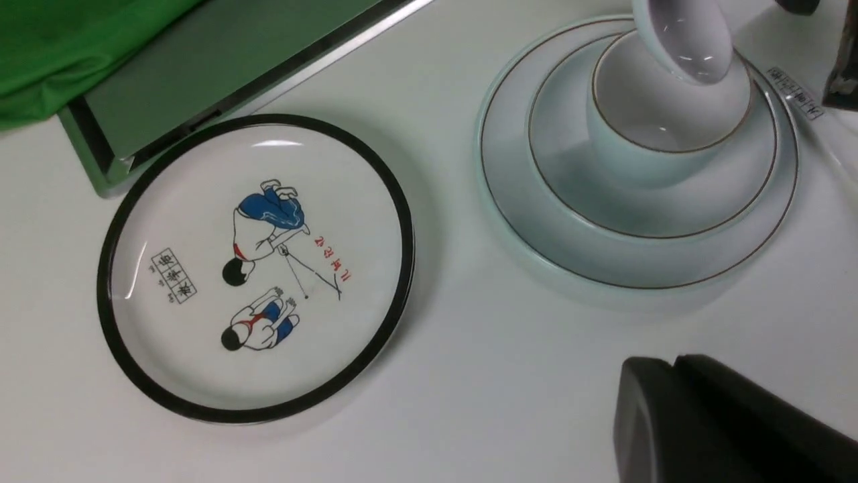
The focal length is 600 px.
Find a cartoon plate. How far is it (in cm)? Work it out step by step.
Pixel: (255, 267)
Endpoints: (97, 291), (411, 248)
Apparent size = sqrt((411 - 97)^2 + (291 - 248)^2) = 317 px
Real size ≈ 18.7 cm
Depth = focal length * real size / apparent size = 600 * 18.7 / 317 = 35.4 cm
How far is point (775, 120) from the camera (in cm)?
35.1
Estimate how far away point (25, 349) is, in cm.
37.7
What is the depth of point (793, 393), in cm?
32.0
